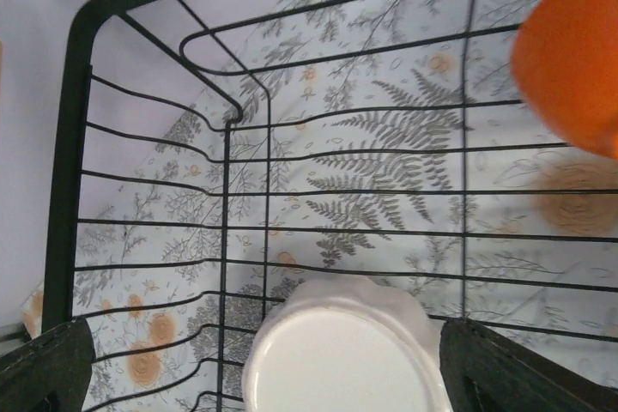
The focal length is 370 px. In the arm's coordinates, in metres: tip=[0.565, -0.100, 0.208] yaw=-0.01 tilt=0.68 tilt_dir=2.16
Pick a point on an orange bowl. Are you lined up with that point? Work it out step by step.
Orange bowl: at (565, 53)
Where the gripper would land if it went straight down: (369, 282)
Error right in the image: about 0.094 m
Error up in the image: about 0.100 m
Image right, in the arm's axes = (cos(yaw), sin(yaw)) = (cos(-0.01), sin(-0.01)) = (1.000, -0.010)
Image up, in the arm's axes = (-sin(yaw), cos(yaw)) = (0.010, 1.000)
Move = error right * image right + error up * image up = 0.094 * (1.000, -0.010) + 0.100 * (0.010, 1.000) = (0.095, 0.099) m
Target = tip + move = (0.565, -0.100) + (0.095, 0.099) = (0.660, -0.001) m
Distance to move = sqrt(0.095^2 + 0.099^2) = 0.137 m
Lined up (within 0.02 m)? 0.137 >= 0.02, so no
